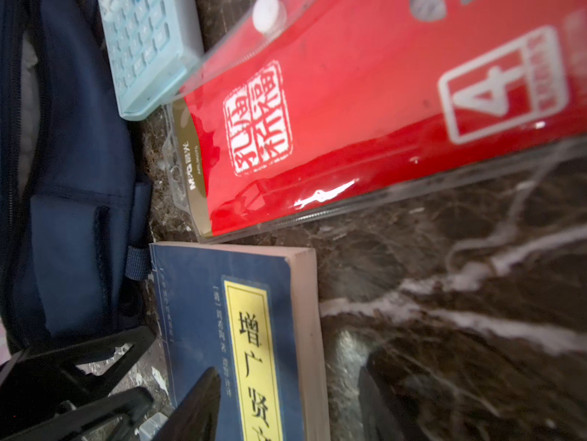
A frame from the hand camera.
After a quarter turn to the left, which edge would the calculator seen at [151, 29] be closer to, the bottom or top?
bottom

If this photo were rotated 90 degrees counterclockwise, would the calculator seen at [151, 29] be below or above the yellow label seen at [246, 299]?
below

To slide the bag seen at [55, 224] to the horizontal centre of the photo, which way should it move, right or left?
right

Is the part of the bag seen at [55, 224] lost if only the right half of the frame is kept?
yes

